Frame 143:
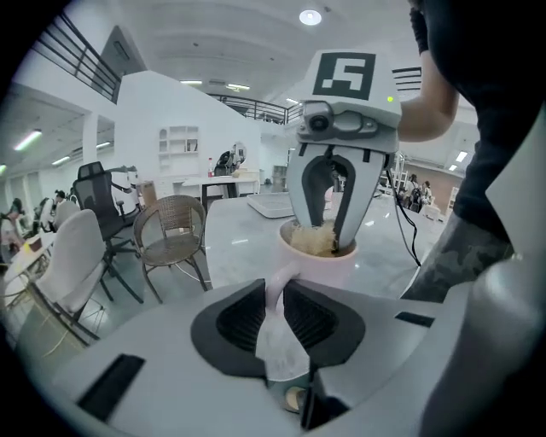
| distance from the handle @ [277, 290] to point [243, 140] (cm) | 365 |
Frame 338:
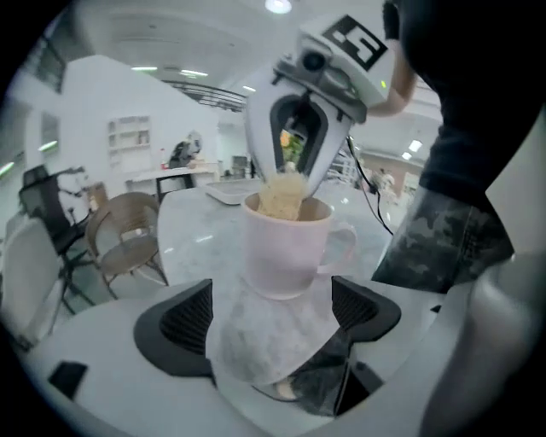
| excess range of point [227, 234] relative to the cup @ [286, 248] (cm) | 12 |
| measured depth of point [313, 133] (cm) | 12 |
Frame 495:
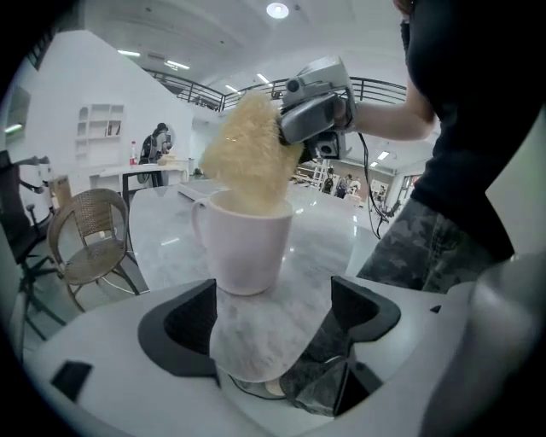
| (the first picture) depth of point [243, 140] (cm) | 300 |
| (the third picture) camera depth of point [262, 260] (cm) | 11 |
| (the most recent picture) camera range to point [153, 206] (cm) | 26 |
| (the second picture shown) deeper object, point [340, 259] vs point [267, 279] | point [340, 259] |
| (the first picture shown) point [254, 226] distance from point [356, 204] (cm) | 27 |
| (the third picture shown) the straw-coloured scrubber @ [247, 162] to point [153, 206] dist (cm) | 32 |
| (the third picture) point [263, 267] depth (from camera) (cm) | 11 |
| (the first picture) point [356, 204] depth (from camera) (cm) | 10 |
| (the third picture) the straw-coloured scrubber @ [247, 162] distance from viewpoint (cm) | 10 |
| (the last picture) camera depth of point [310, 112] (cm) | 11 |
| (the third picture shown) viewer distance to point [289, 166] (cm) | 12 |
